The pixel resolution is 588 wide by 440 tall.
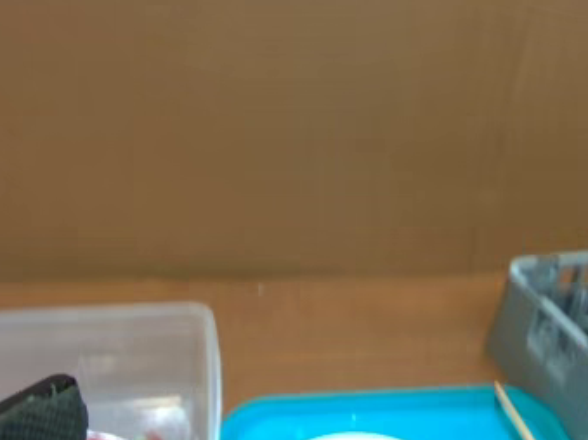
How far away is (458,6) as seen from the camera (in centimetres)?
57.7

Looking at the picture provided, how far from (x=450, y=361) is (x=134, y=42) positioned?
0.460 m

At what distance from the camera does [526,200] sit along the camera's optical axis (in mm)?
694

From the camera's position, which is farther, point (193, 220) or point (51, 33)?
point (193, 220)

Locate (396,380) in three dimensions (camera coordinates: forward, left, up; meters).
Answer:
(0.560, -0.103, -0.161)

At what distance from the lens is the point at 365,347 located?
0.602m

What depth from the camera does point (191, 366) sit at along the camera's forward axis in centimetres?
49.5

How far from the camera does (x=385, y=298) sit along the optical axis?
682mm

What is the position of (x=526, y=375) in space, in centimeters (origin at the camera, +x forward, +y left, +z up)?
(53.3, -22.8, -15.3)

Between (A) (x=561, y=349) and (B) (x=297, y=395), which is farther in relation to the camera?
(B) (x=297, y=395)

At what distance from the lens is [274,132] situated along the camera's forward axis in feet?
2.068

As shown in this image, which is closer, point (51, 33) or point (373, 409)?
point (373, 409)

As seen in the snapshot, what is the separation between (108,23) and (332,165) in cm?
27.3

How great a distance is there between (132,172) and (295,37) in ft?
0.764

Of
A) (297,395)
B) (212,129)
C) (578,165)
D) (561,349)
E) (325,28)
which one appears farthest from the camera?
(578,165)

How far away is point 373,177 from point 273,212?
126mm

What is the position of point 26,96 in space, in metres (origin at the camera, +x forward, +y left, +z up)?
(0.598, 0.268, 0.126)

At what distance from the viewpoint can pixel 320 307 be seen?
66.4 centimetres

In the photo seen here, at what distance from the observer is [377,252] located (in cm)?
71.1

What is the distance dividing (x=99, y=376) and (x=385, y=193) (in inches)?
14.38

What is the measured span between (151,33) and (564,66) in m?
0.454

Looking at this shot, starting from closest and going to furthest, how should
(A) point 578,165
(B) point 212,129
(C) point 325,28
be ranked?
(C) point 325,28 < (B) point 212,129 < (A) point 578,165

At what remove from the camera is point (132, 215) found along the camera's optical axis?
26.31 inches
